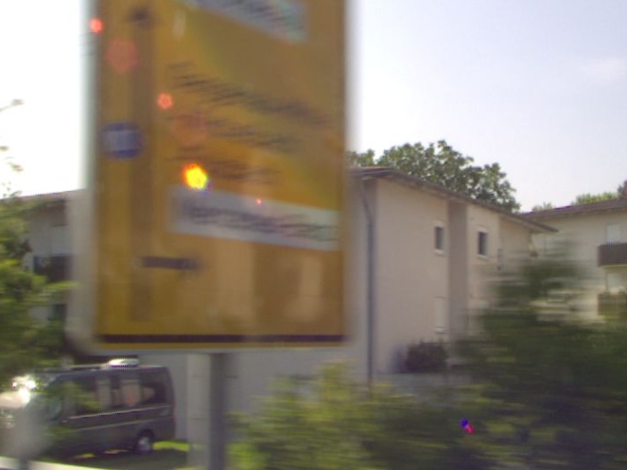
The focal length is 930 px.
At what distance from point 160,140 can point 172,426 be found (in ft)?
76.2

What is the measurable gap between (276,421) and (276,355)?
2532cm

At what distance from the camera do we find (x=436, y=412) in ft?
17.1

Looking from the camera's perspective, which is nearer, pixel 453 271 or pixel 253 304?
pixel 253 304

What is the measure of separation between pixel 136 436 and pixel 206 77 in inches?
873

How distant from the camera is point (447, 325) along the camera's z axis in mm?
34099

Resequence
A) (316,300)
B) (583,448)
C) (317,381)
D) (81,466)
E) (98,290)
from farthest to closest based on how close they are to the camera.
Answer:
(317,381), (81,466), (316,300), (98,290), (583,448)

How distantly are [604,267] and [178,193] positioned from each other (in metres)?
51.7

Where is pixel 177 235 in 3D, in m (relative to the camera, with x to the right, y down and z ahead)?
(-0.76, 0.00, 5.22)

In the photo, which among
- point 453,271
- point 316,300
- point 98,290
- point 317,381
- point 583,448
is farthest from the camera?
point 453,271

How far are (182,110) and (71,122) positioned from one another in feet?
2.58

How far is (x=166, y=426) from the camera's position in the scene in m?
27.3

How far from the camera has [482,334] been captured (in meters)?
5.17

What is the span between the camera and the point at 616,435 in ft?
15.5

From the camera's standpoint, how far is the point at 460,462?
17.0ft

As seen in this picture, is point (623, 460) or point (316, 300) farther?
point (316, 300)

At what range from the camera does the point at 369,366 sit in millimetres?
28957

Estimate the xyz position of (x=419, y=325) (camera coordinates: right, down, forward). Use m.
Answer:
(3.69, 3.03, 31.93)

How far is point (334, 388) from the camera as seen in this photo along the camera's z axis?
29.5 metres

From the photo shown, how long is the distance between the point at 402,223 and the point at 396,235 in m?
0.61

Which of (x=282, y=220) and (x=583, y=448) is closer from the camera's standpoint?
(x=583, y=448)

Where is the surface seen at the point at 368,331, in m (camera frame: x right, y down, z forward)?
(1.76, 2.93, 29.11)

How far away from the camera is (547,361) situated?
14.8 ft
